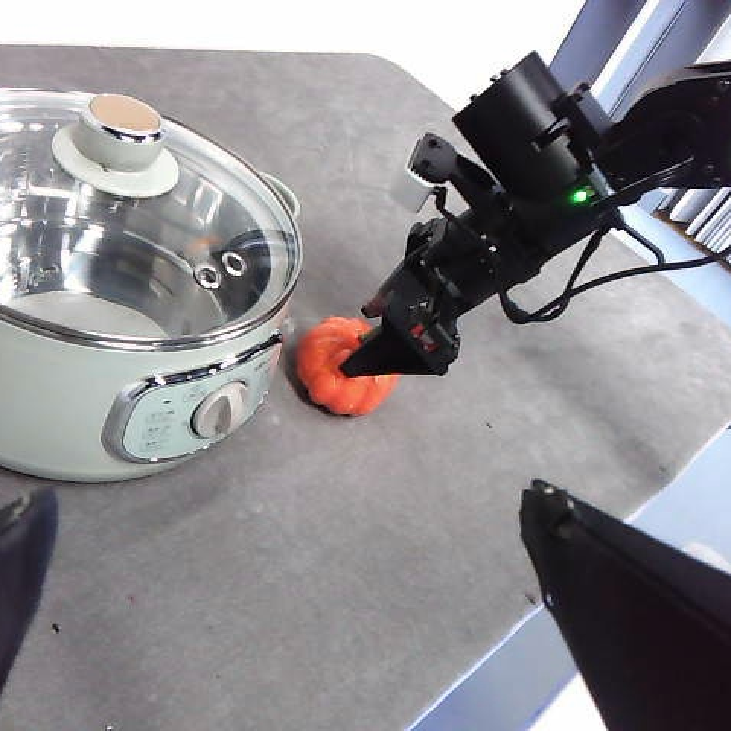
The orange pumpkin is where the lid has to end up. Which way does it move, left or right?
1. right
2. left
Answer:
1
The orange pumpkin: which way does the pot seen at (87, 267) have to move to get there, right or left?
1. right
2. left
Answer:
1
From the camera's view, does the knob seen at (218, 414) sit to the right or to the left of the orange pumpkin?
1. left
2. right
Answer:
1
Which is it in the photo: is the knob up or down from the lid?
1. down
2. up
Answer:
1
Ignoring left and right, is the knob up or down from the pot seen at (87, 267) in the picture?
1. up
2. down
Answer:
2
